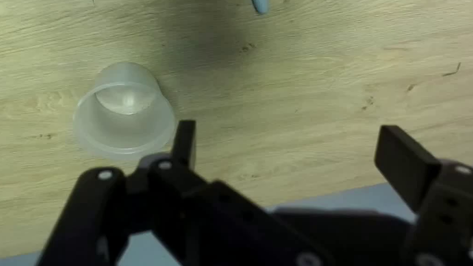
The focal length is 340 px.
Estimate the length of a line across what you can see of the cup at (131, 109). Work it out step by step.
Actual size ≈ 11.7 cm
Endpoints: (78, 140), (162, 92)
Apparent size = sqrt((162 - 78)^2 + (140 - 92)^2) = 97 px
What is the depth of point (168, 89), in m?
0.48
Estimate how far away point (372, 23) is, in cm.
48.6
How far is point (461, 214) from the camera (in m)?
0.09
